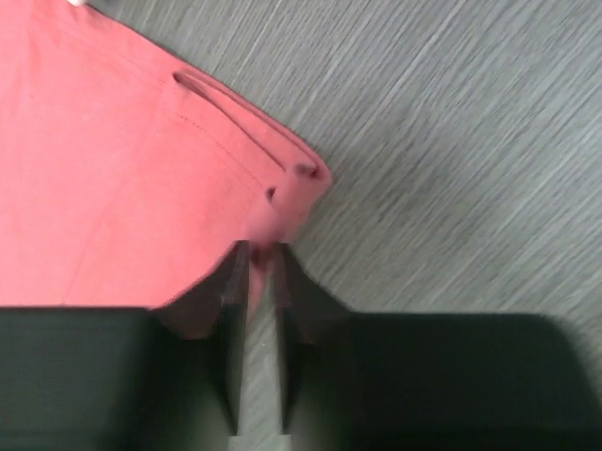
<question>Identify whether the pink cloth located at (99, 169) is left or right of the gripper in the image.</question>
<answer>Left</answer>
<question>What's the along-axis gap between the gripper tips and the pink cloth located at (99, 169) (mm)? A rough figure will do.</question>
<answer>About 96 millimetres</answer>
